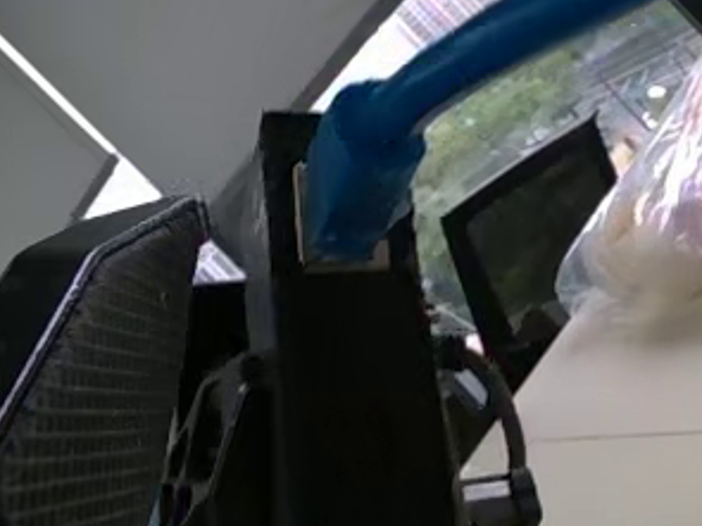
The estimated depth of the box near (348, 391) from the camera is 130mm.
Looking at the surface at (151, 296) and the surface at (405, 205), what sits nearer the lens is the surface at (151, 296).
The camera sees the surface at (381, 491) at a depth of 130mm.
distance from the surface at (353, 401) to the surface at (405, 205) is roughly 29mm
